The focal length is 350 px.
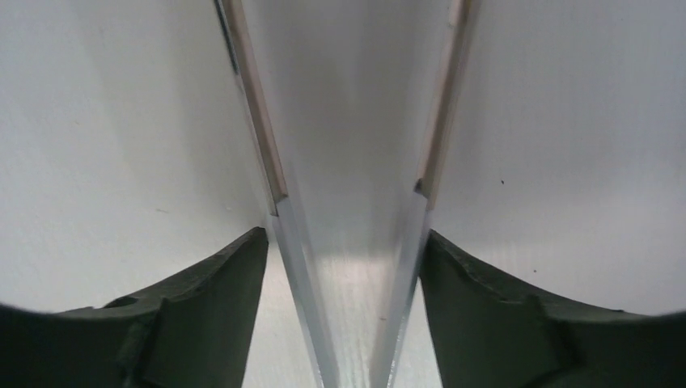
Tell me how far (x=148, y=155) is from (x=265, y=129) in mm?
51

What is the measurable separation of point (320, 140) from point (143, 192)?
79 millimetres

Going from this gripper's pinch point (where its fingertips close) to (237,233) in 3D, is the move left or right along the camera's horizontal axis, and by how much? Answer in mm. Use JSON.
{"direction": "left", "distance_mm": 46}

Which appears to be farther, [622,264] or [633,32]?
[622,264]

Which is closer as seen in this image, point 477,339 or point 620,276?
point 477,339

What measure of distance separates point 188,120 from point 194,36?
1.24 inches

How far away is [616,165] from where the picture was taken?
0.142 meters

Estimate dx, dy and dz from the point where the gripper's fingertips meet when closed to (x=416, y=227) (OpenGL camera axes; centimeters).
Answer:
(3.2, 0.2, -0.1)

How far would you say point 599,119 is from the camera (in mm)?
137

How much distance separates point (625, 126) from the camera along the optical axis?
0.137 metres

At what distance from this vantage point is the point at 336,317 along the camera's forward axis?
164mm

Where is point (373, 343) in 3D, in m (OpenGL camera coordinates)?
(0.013, -0.072, -0.168)

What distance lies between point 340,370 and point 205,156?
121mm

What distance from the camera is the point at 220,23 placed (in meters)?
0.128

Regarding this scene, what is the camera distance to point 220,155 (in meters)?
0.142

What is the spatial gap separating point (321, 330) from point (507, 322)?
114mm

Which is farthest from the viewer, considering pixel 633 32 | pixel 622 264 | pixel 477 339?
pixel 622 264

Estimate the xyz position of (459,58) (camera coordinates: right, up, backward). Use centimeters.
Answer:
(4.3, 5.1, -13.1)

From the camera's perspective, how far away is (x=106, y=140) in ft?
0.464

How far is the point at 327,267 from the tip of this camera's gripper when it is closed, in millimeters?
19

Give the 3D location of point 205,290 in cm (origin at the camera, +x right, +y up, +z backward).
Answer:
(-3.3, -2.3, -8.2)

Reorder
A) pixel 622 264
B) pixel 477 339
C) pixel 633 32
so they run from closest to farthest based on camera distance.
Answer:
pixel 477 339 < pixel 633 32 < pixel 622 264

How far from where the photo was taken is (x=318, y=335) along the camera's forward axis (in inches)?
6.59

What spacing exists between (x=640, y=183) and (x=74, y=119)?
0.234 meters

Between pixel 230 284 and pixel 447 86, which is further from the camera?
pixel 447 86

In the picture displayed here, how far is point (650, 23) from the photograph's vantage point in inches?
4.97

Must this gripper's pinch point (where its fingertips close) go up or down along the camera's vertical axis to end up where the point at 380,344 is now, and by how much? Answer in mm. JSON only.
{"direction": "down", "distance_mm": 56}
